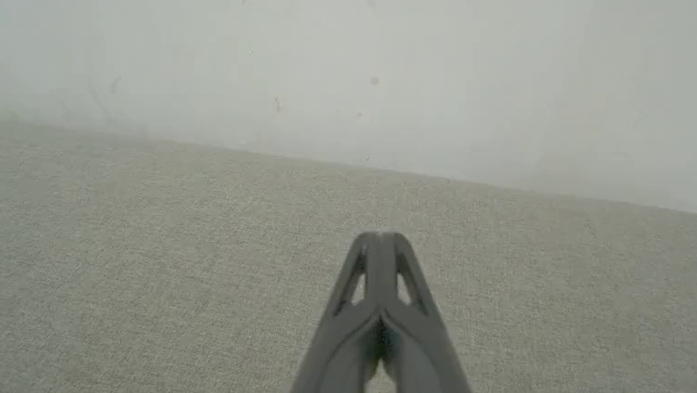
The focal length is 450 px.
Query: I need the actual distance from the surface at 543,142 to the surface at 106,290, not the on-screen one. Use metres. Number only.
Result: 0.480
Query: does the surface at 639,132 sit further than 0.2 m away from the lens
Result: yes
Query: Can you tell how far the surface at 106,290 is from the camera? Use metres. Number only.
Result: 0.289
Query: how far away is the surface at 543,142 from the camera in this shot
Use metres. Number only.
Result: 0.543
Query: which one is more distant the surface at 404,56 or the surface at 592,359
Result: surface at 404,56
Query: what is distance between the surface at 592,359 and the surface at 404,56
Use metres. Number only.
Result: 0.375
